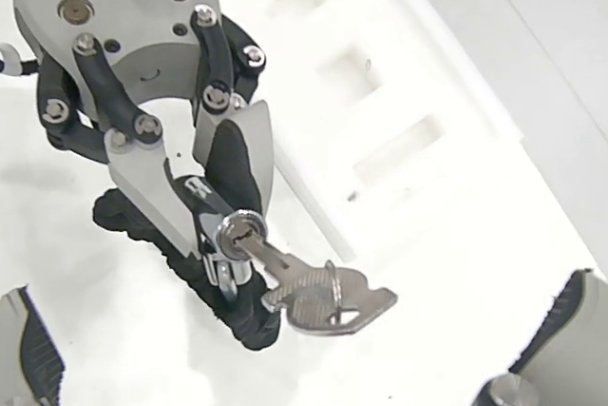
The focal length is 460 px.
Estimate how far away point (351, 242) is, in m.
0.40
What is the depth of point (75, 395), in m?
0.40
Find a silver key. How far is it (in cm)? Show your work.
Location: (330, 299)
Edge pixels: (291, 324), (314, 266)
Size in the image = √((314 - 291)² + (324 - 266)²) = 62 px
Actual size ≈ 1.7 cm
Distance = focal length × actual size / size in the image = 460 × 1.7 / 62 = 12.6 cm
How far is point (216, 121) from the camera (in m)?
0.16
